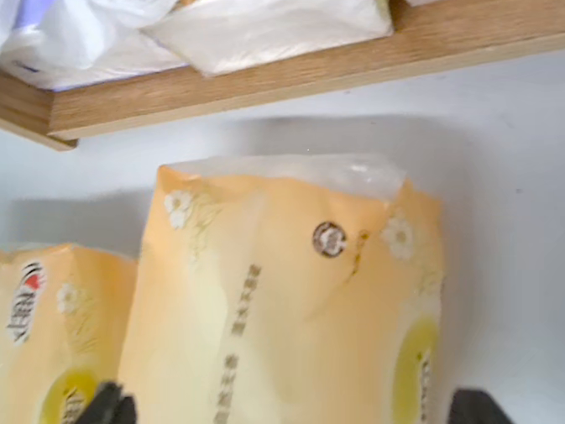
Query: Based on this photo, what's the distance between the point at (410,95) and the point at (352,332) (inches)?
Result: 3.9
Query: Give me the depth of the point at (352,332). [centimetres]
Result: 16.6
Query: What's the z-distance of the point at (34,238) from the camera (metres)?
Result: 0.309
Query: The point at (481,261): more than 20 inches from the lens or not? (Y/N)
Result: N
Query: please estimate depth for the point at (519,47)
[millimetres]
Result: 197
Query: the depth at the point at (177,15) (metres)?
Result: 0.202
